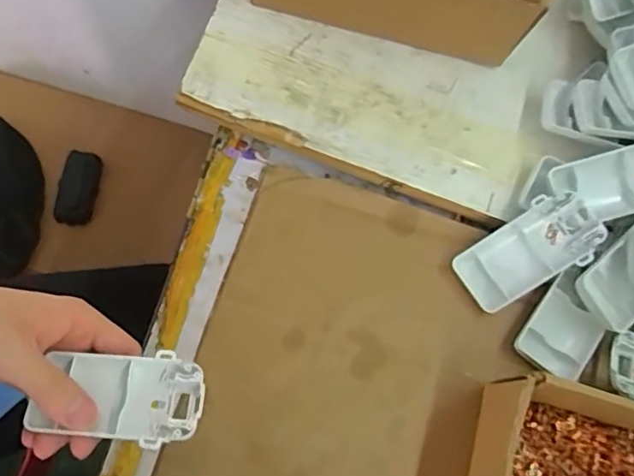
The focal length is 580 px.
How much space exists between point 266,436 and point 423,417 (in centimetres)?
10.5

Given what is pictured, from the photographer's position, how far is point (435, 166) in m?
0.448

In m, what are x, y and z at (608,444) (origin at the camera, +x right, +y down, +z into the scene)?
(0.179, 0.129, 0.390)

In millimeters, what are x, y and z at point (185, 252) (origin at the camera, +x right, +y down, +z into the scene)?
(-96, 11, 410)

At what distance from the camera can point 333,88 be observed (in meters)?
0.452

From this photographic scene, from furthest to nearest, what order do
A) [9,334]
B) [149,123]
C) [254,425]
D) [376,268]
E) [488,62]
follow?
[149,123], [488,62], [376,268], [254,425], [9,334]

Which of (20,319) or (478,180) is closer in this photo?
(20,319)

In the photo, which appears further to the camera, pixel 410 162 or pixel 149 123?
pixel 149 123

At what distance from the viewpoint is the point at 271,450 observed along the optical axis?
0.378 metres

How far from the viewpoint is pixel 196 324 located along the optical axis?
40.2 centimetres

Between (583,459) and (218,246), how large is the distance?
274 millimetres

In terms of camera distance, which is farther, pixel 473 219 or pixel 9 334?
pixel 473 219

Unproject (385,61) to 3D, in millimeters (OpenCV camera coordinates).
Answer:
(51, -139, 469)

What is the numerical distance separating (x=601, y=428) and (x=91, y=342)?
0.322m

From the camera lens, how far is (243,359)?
395 millimetres

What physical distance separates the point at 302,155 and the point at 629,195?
0.230 metres

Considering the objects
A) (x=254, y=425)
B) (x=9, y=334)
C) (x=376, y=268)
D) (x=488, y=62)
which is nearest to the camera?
(x=9, y=334)

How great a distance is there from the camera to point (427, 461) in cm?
39.1

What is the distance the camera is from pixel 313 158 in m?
0.443

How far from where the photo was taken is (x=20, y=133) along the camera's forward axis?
2.714 ft

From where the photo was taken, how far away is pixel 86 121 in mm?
846

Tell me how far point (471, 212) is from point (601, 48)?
178 millimetres

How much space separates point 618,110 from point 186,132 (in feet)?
1.932
